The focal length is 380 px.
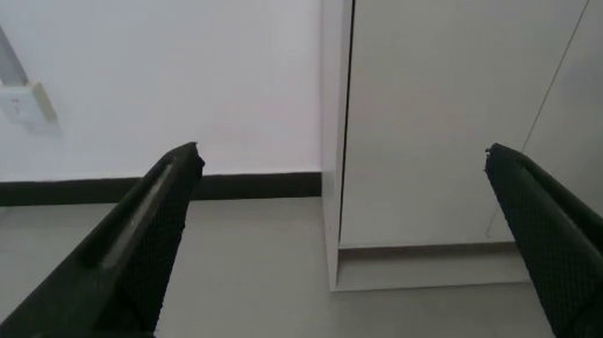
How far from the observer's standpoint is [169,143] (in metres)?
0.703

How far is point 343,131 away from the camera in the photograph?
41.6cm

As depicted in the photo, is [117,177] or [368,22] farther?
[117,177]

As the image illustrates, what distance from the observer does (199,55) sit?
613mm

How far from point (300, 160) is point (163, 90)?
0.892 feet

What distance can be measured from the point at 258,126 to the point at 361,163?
0.296m

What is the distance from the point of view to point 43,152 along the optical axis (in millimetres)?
712

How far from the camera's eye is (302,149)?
28.47 inches

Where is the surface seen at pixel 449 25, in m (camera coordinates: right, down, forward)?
(0.137, -0.133, 0.350)

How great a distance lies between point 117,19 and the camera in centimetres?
57.9

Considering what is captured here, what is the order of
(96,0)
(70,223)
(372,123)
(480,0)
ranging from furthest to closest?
1. (70,223)
2. (96,0)
3. (372,123)
4. (480,0)

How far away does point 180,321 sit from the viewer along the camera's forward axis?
1.947ft

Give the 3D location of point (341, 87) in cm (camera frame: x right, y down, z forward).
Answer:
(4.0, -8.2, 38.2)

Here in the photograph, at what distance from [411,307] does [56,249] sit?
62.9 centimetres

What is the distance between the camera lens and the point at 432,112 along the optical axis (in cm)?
40.7

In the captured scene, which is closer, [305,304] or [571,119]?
[571,119]

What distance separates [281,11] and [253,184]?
332 mm
